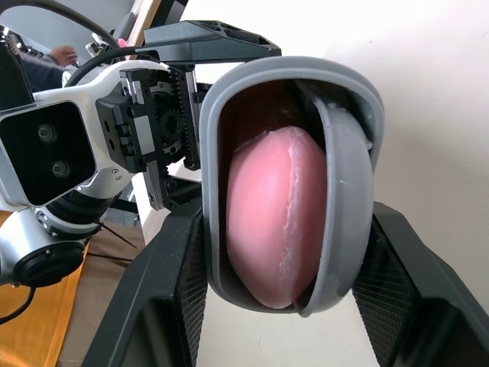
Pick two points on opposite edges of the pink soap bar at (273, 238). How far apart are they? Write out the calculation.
Actual size: about 4.0 cm
Edges: (269, 306), (281, 128)
Size in the image = sqrt((281 - 269)^2 + (306 - 128)^2) = 178 px
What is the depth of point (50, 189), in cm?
14.2
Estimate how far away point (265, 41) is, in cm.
10.0
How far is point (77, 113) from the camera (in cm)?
14.9
